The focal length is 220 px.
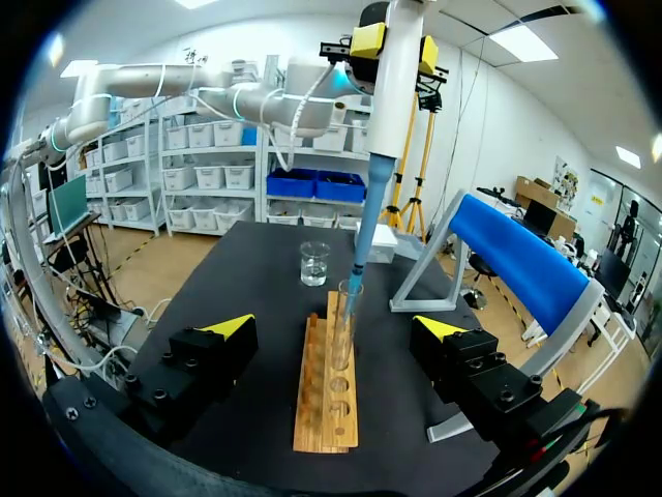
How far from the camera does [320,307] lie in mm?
430

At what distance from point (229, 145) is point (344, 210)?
1354mm

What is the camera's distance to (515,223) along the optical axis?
0.206 metres

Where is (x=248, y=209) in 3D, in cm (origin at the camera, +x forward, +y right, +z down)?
(207.2, -87.8, -33.2)

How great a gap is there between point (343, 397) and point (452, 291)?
355 millimetres

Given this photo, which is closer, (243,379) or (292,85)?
(243,379)

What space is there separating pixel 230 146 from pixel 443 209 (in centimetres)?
247.8

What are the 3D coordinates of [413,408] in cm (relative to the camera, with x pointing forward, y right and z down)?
(23.9, 11.5, 24.6)

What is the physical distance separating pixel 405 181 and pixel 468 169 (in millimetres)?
902

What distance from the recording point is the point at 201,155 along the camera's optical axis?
2030mm

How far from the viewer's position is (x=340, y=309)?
0.183 metres

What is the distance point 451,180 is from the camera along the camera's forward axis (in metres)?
2.335

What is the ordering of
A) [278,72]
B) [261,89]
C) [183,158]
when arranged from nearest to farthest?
[261,89]
[278,72]
[183,158]

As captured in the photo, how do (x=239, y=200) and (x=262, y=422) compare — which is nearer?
(x=262, y=422)

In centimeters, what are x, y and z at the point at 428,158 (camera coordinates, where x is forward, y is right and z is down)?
(220.9, 106.4, -95.5)

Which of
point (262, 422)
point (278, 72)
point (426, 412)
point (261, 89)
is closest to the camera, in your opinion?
point (262, 422)

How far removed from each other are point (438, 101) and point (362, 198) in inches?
44.80

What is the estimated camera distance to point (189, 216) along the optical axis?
6.154 feet

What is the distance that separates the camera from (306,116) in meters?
0.373

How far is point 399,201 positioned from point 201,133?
2212 millimetres

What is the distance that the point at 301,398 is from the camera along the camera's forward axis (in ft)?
0.784

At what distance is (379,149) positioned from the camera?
0.383 feet

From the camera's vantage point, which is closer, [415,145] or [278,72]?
[278,72]
